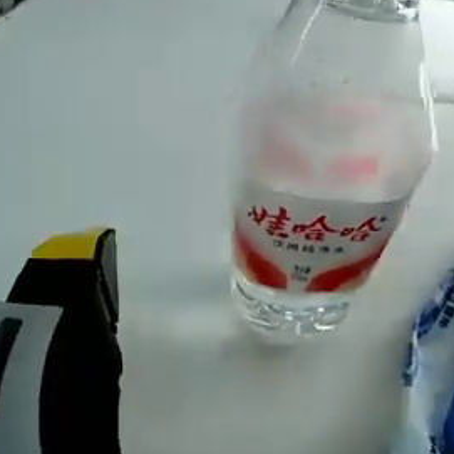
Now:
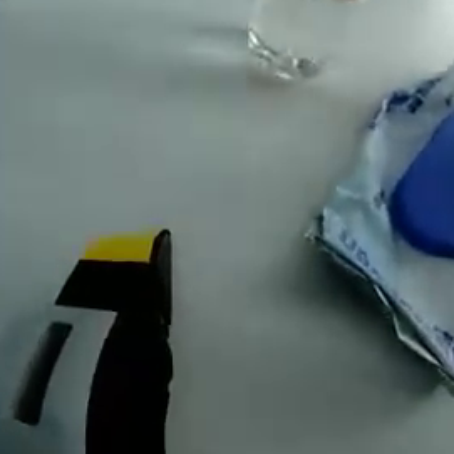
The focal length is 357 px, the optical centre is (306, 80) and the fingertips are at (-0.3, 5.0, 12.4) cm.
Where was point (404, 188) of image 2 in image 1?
out of view
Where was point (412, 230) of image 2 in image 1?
out of view
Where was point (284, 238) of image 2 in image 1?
out of view
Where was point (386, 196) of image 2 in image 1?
[438, 441]
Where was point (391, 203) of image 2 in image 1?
[444, 446]
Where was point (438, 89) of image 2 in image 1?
out of view
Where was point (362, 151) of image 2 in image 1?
[406, 418]
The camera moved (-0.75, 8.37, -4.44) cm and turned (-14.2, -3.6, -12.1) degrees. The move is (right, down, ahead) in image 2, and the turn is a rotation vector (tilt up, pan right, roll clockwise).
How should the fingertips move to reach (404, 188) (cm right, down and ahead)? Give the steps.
Same point in image 1: out of view, so can't triangulate
Estimated depth ~ 16.3 cm
Right of the camera ~ 4.7 cm
Down from the camera ~ 5.2 cm
From the fingertips = (right, down, depth) - fingertips = (4.7, 5.2, 16.3) - (-0.3, 5.0, 12.4) = (5.0, 0.2, 3.9) cm
Between the fingers? no
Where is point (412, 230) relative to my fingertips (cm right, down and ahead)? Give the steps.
Same point in image 1: out of view, so can't triangulate
Estimated depth ~ 14.8 cm
Right of the camera ~ 4.9 cm
Down from the camera ~ 6.9 cm
From the fingertips = (right, down, depth) - fingertips = (4.9, 6.9, 14.8) - (-0.3, 5.0, 12.4) = (5.2, 1.9, 2.4) cm
Between the fingers? no
